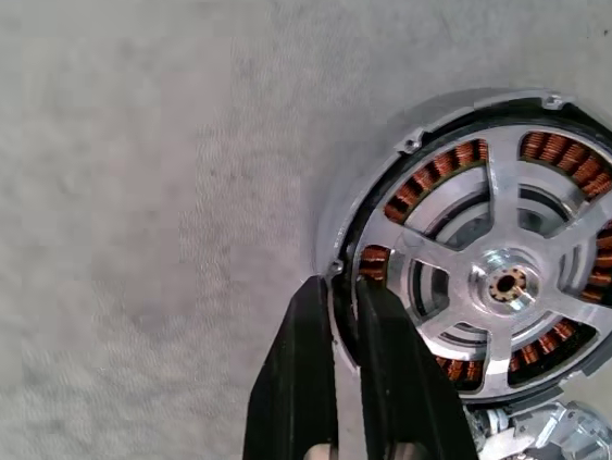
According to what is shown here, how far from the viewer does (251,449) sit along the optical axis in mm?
61

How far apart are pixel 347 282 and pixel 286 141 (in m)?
0.05

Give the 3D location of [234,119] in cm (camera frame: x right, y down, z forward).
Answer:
(-2.1, -3.2, 12.3)

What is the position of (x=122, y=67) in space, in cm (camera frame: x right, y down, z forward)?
(-4.8, -4.3, 11.0)

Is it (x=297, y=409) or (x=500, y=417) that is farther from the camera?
(x=500, y=417)

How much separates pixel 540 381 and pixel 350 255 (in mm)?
69

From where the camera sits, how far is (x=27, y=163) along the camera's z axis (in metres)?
0.11

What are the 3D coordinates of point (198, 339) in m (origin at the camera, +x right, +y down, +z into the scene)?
(-0.033, 0.033, 0.130)

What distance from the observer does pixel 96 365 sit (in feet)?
0.39

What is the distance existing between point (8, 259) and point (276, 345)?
3.09 inches

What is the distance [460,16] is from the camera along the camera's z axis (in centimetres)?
14.0

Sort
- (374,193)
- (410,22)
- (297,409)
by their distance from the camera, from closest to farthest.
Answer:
(297,409), (374,193), (410,22)

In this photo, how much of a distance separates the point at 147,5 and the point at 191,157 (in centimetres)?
4.1

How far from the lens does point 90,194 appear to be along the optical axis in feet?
0.37

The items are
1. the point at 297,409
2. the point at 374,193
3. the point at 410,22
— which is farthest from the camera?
the point at 410,22

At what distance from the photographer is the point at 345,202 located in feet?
0.34

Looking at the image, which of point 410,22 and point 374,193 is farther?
point 410,22

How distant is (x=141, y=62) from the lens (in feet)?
0.37

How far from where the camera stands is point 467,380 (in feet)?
0.39

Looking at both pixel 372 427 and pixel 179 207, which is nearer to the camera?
pixel 372 427

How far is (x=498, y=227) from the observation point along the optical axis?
100 millimetres

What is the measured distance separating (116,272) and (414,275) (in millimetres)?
80

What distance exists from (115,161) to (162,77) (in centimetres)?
2.6
